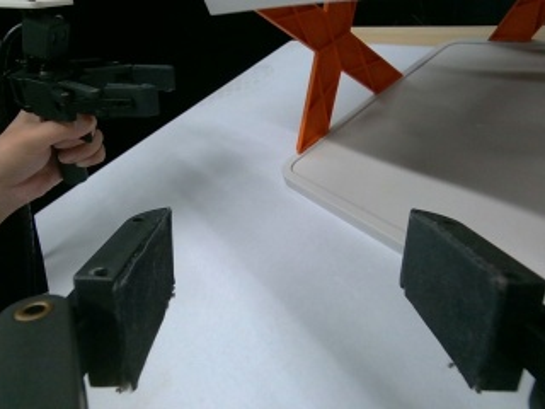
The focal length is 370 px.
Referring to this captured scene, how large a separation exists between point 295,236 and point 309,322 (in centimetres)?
7.9

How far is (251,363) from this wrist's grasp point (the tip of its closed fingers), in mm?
153

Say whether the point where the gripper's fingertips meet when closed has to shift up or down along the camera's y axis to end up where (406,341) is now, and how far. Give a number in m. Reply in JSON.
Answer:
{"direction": "down", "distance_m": 0.068}

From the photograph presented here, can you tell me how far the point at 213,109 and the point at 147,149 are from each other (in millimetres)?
116

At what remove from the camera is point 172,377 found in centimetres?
24.6

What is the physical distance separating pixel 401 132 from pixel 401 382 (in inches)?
8.41

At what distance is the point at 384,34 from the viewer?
57.6 cm

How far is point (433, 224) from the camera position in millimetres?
92

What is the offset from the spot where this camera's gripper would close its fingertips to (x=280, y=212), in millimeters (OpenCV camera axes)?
(4, -2, 217)

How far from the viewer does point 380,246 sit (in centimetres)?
26.3

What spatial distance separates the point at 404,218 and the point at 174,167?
0.30 m

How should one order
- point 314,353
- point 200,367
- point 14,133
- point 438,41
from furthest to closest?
point 438,41 → point 14,133 → point 200,367 → point 314,353

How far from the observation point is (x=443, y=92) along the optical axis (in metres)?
0.35

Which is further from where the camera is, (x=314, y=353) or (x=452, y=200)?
(x=452, y=200)

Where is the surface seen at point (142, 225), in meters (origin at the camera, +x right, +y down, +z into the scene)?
(-0.032, 0.005, 0.088)

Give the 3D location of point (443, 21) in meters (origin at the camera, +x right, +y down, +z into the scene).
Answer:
(0.685, -0.736, 1.520)

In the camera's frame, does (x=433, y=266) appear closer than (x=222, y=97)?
Yes

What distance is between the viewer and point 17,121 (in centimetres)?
30.9

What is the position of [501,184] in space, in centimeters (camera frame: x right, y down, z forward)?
(15.1, -1.3, 25.3)

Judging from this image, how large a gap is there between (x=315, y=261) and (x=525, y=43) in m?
0.29

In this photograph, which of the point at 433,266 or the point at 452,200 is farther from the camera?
the point at 452,200

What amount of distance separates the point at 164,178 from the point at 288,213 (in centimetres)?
20.6

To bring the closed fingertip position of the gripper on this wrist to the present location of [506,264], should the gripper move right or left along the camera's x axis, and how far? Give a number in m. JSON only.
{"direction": "right", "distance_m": 0.043}

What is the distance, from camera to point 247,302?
27.0 cm

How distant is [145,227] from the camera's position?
0.09 metres

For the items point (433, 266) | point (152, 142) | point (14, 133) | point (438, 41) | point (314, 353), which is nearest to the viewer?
point (433, 266)

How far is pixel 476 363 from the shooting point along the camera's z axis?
7.5 centimetres
